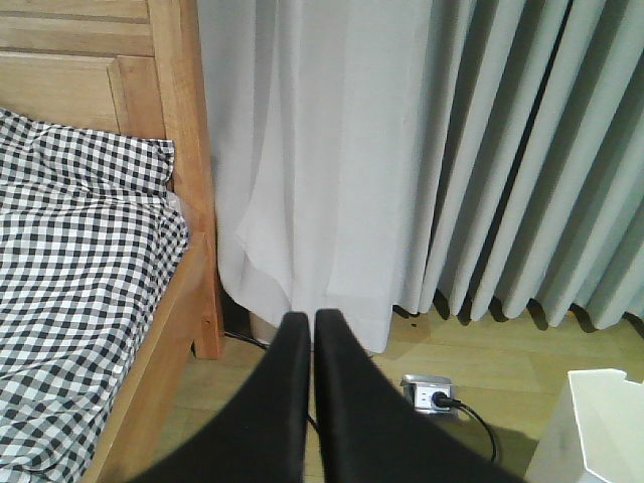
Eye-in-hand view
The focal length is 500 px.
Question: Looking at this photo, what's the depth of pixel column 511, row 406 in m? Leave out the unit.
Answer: 1.20

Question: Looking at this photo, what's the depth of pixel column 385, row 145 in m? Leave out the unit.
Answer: 0.99

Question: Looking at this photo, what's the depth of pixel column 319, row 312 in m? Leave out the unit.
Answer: 0.12

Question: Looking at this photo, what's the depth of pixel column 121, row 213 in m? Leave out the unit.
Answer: 0.80

